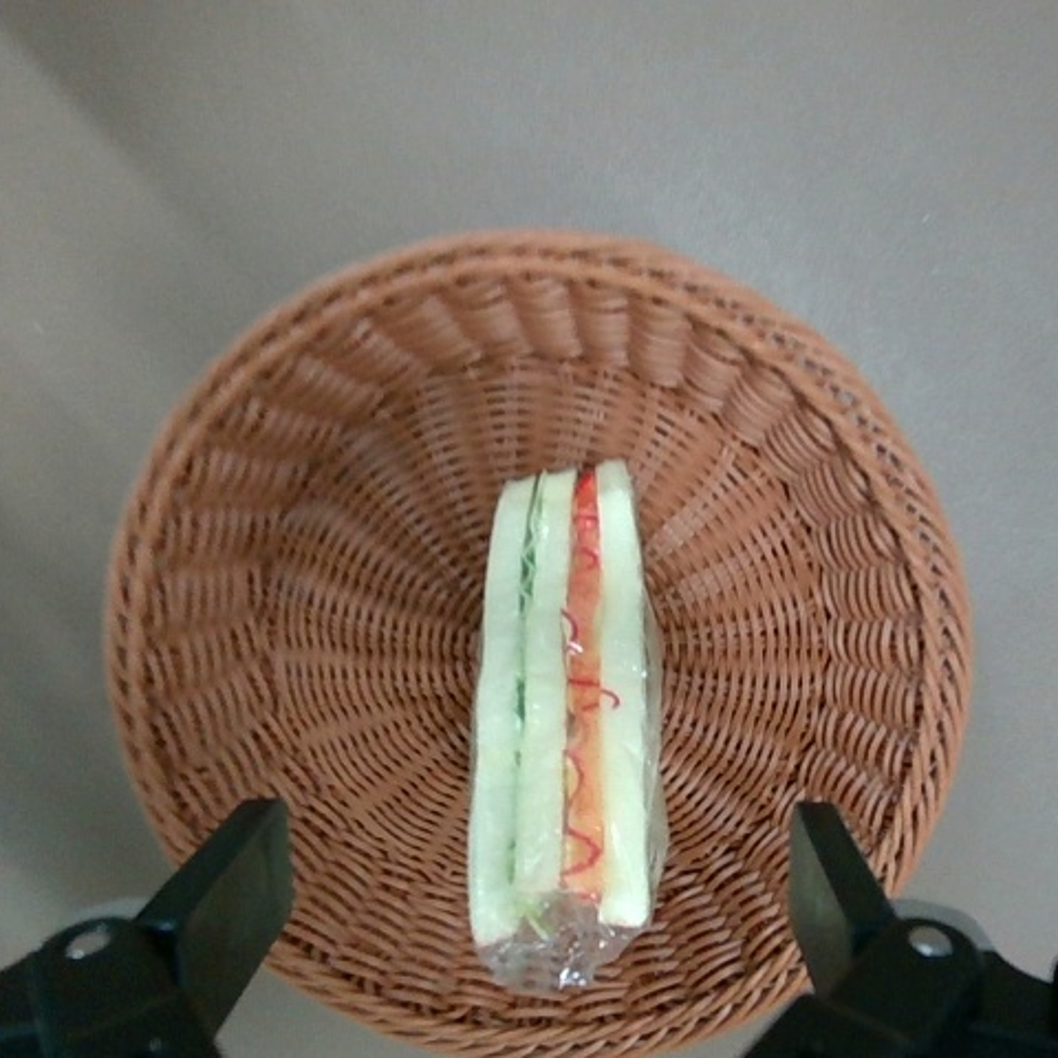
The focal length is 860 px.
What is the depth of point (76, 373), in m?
0.327
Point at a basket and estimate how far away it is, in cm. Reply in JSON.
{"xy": [296, 660], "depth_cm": 33.0}
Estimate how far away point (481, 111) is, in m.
0.305
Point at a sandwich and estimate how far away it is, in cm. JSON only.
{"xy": [563, 726], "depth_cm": 24.2}
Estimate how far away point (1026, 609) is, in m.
0.329
